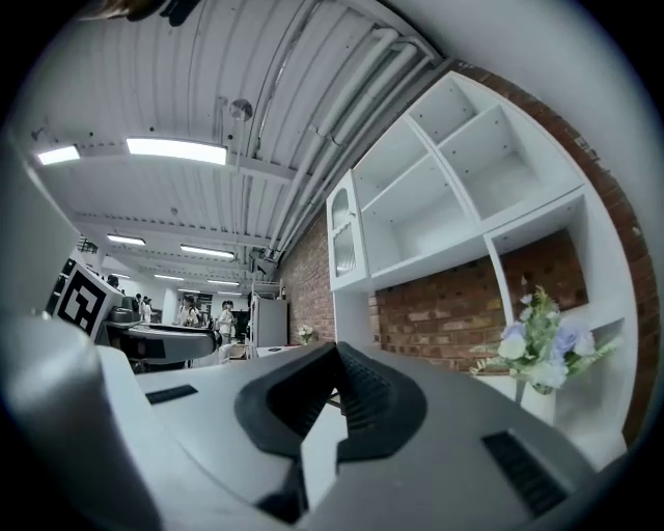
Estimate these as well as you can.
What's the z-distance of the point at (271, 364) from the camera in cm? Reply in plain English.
About 7.0 cm from the camera.

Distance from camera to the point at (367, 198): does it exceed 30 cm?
yep

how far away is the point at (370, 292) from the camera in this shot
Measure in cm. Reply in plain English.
Roughly 100.9 cm.

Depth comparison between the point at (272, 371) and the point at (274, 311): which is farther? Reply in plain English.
It's the point at (274, 311).

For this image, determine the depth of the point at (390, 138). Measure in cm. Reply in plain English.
I'd say 60.7 cm.

